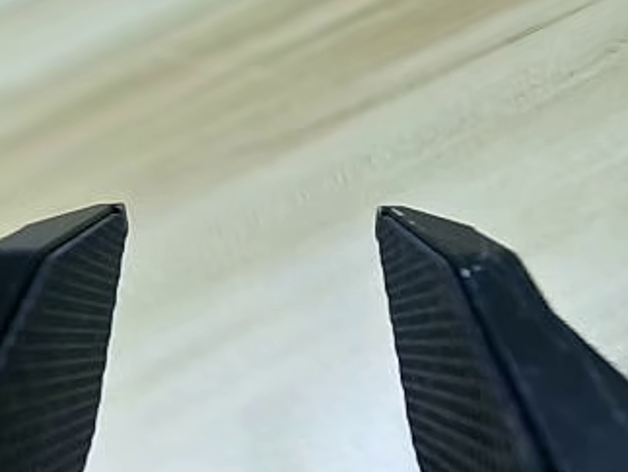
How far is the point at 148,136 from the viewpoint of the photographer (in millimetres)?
177

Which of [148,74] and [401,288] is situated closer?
[401,288]

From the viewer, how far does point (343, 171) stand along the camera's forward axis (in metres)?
0.157

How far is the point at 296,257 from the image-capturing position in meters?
0.145

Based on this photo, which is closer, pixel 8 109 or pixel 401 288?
pixel 401 288

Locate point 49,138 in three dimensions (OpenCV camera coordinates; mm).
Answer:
(-86, -32, 184)

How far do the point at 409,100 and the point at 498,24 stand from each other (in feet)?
0.127

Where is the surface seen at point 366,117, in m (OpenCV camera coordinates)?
(0.015, -0.034, 0.166)

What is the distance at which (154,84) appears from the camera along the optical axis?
189 mm

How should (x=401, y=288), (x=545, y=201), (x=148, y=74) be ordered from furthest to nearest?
(x=148, y=74) > (x=545, y=201) > (x=401, y=288)

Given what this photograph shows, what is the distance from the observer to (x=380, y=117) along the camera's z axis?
16.6 centimetres

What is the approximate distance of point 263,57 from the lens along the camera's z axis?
187 millimetres

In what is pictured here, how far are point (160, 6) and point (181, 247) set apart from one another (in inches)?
4.30

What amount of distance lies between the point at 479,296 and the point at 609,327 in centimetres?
7.3

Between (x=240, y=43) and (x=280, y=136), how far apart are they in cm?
4.6

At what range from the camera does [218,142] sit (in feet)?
0.561

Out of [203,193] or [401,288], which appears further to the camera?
[203,193]

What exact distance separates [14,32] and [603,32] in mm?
207

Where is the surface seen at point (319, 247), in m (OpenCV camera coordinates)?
(0.001, 0.003, 0.145)

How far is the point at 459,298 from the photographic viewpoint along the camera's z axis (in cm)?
6.7

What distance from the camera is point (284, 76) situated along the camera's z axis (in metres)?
0.181

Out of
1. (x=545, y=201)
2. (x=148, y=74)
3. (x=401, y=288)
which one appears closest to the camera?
(x=401, y=288)

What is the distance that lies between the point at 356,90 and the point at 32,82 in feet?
0.386
